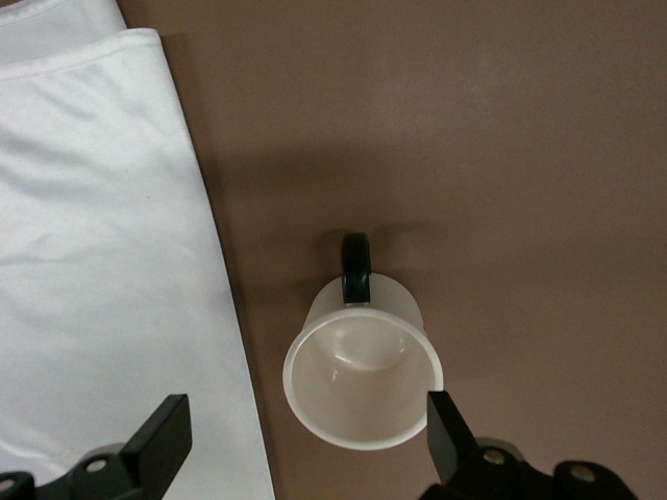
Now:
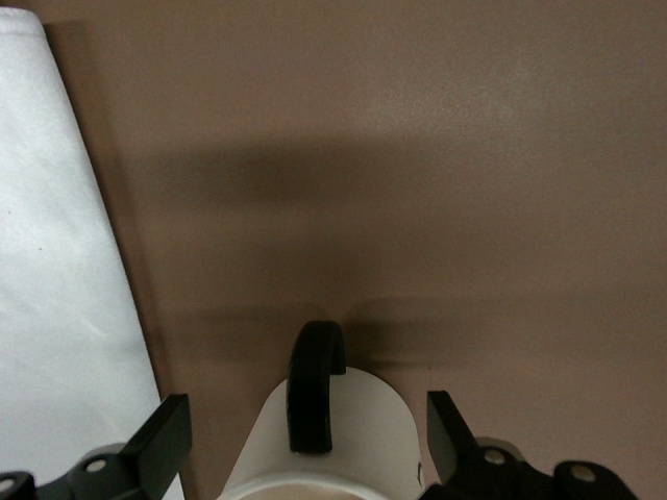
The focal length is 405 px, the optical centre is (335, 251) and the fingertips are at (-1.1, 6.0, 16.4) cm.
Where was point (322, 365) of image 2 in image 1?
[363, 253]
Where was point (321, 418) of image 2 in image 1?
[364, 280]
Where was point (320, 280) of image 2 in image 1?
[352, 211]
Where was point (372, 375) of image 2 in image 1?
[389, 277]
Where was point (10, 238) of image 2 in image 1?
[147, 214]
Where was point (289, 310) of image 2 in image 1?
[331, 234]
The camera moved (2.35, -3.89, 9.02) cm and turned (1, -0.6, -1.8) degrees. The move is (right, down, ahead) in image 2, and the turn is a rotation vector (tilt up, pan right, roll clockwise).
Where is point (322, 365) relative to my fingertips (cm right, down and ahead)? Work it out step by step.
Same point in image 1: (363, 253)
Lens distortion: small
With the camera's turn undone = (363, 253) rotated by (-1, 0.6, 1.8) degrees = (367, 261)
Shift in y = 261 − 365 = -104 px
Pixels from centre = 261 − 251 = 10 px
Depth = (focal length × move down − pixels from centre × move ahead) / shift = (405 × (-3.89) − 10 × 9.02) / (-104) = (-1575.45 − 90.2) / (-104) = -1665.65 / (-104) = 16.0 cm
Right of the camera = (x − centre x) × depth / focal length = (322 − 335) × 16.0 / 405 = -0.5 cm
Down from the camera = (y − centre y) × depth / focal length = (365 − 251) × 16.0 / 405 = 4.5 cm
Offset = (right, down, depth) − fingertips = (-0.5, 4.5, 16.0) − (-1.1, 6.0, 16.4) = (0.6, -1.5, -0.4) cm
Between the fingers? maybe
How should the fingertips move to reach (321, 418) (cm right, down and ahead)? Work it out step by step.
Same point in image 1: (364, 280)
Lens distortion: small
With the camera's turn undone = (364, 280) rotated by (-1, 0.6, 1.8) degrees = (367, 288)
Shift in y = 288 − 418 = -130 px
Pixels from centre = 288 − 251 = 37 px
Depth = (focal length × move down − pixels from centre × move ahead) / shift = (405 × (-3.89) − 37 × 9.02) / (-130) = (-1575.45 − 333.74) / (-130) = -1909.19 / (-130) = 14.7 cm
Right of the camera = (x − centre x) × depth / focal length = (321 − 335) × 14.7 / 405 = -0.5 cm
Down from the camera = (y − centre y) × depth / focal length = (418 − 251) × 14.7 / 405 = 6.1 cm
Offset = (right, down, depth) − fingertips = (-0.5, 6.1, 14.7) − (-1.1, 6.0, 16.4) = (0.6, 0.1, -1.7) cm
Between the fingers? yes
